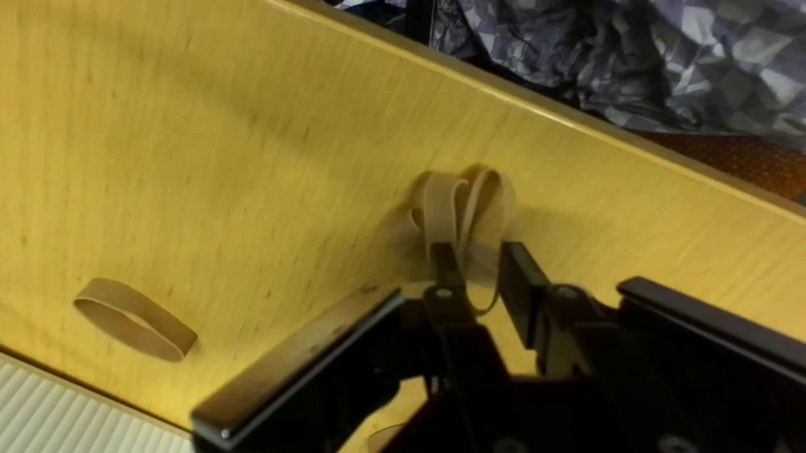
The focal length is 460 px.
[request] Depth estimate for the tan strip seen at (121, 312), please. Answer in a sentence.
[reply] The camera is separated from the tan strip seen at (121, 312) by 22.3 centimeters.
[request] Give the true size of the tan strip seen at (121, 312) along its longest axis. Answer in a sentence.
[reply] The object referred to as the tan strip seen at (121, 312) is roughly 5.5 centimeters long.
